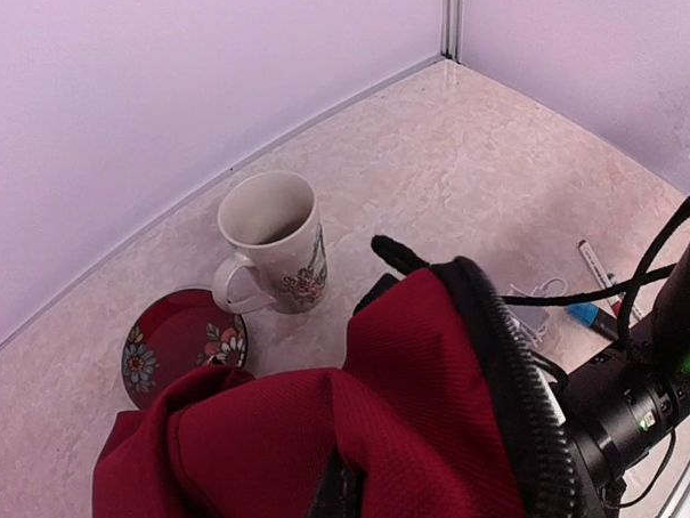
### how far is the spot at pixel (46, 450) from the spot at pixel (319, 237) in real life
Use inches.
17.1

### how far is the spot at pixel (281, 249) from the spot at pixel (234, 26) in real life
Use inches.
13.8

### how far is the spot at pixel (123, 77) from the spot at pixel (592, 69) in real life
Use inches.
28.6

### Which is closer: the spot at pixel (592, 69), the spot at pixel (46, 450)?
spot at pixel (46, 450)

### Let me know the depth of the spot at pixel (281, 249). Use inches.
13.1

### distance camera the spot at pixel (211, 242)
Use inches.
20.4

